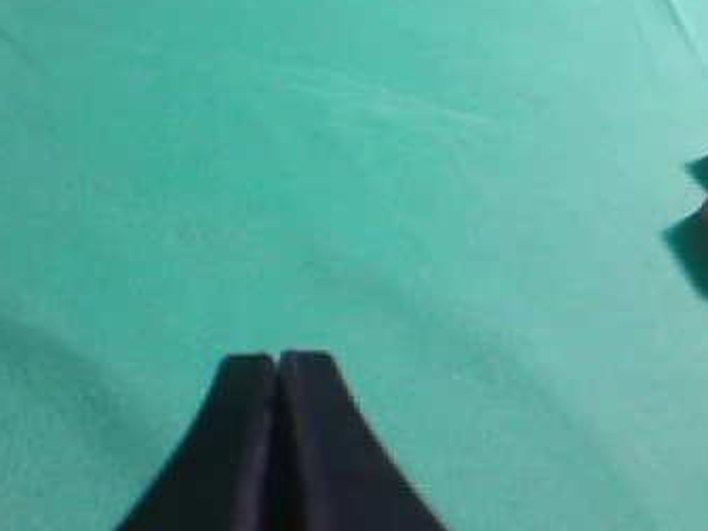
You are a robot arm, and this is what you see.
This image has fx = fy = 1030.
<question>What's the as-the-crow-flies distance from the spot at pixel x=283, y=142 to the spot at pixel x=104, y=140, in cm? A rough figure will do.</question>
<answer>Somewhere around 6cm.</answer>
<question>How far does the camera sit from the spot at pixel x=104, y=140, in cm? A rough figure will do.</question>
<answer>The depth is 34cm.</answer>
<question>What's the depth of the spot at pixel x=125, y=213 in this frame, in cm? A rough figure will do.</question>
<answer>Close to 32cm.</answer>
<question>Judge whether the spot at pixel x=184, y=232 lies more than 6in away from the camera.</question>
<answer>Yep</answer>
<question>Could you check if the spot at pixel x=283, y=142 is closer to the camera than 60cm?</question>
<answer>Yep</answer>
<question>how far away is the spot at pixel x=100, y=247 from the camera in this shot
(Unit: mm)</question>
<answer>Estimated at 305mm.</answer>
